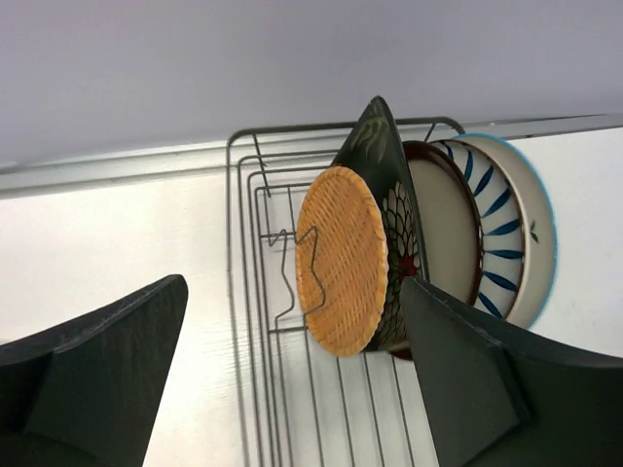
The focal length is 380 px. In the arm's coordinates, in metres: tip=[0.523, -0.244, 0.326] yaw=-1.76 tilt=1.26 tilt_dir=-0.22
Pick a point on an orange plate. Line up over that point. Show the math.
Orange plate: at (343, 260)
Spot straight below the gripper: (277, 350)
Offset right in the image: about 0.056 m
Offset up in the image: about 0.073 m
Image right, in the arm's axes = (cos(yaw), sin(yaw)) = (cos(-1.76), sin(-1.76)) = (-0.188, -0.982)
Image up, in the arm's axes = (-sin(yaw), cos(yaw)) = (0.982, -0.188)
Move = offset right * image right + offset up * image up = 0.056 * (-0.188, -0.982) + 0.073 * (0.982, -0.188) = (0.061, -0.069) m
Goal = tip + move = (0.523, -0.244) + (0.061, -0.069) = (0.584, -0.313) m
Distance to move = sqrt(0.061^2 + (-0.069)^2) = 0.092 m
Lined up before the move (within 0.02 m)? 0.092 >= 0.02, so no
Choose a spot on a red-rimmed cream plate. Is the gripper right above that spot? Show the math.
Red-rimmed cream plate: at (446, 219)
Spot straight below the gripper: (277, 350)
Offset right in the image: about 0.127 m
Offset up in the image: about 0.086 m
Image right, in the arm's axes = (cos(yaw), sin(yaw)) = (cos(-1.76), sin(-1.76)) = (-0.188, -0.982)
Image up, in the arm's axes = (-sin(yaw), cos(yaw)) = (0.982, -0.188)
Move = offset right * image right + offset up * image up = 0.127 * (-0.188, -0.982) + 0.086 * (0.982, -0.188) = (0.061, -0.141) m
Goal = tip + move = (0.523, -0.244) + (0.061, -0.141) = (0.584, -0.385) m
Distance to move = sqrt(0.061^2 + (-0.141)^2) = 0.154 m
Lined up (within 0.02 m)? 0.154 >= 0.02, so no
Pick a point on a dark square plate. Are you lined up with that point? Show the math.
Dark square plate: at (383, 148)
Spot straight below the gripper: (277, 350)
Offset right in the image: about 0.077 m
Offset up in the image: about 0.144 m
Image right, in the arm's axes = (cos(yaw), sin(yaw)) = (cos(-1.76), sin(-1.76)) = (-0.188, -0.982)
Image up, in the arm's axes = (-sin(yaw), cos(yaw)) = (0.982, -0.188)
Move = offset right * image right + offset up * image up = 0.077 * (-0.188, -0.982) + 0.144 * (0.982, -0.188) = (0.127, -0.103) m
Goal = tip + move = (0.523, -0.244) + (0.127, -0.103) = (0.650, -0.347) m
Distance to move = sqrt(0.127^2 + (-0.103)^2) = 0.164 m
Lined up (within 0.02 m)? 0.164 >= 0.02, so no
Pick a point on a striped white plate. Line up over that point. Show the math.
Striped white plate: at (504, 233)
Spot straight below the gripper: (277, 350)
Offset right in the image: about 0.169 m
Offset up in the image: about 0.073 m
Image right, in the arm's axes = (cos(yaw), sin(yaw)) = (cos(-1.76), sin(-1.76)) = (-0.188, -0.982)
Image up, in the arm's axes = (-sin(yaw), cos(yaw)) = (0.982, -0.188)
Move = offset right * image right + offset up * image up = 0.169 * (-0.188, -0.982) + 0.073 * (0.982, -0.188) = (0.040, -0.180) m
Goal = tip + move = (0.523, -0.244) + (0.040, -0.180) = (0.563, -0.424) m
Distance to move = sqrt(0.040^2 + (-0.180)^2) = 0.184 m
Lined up before the move (within 0.02 m)? 0.184 >= 0.02, so no
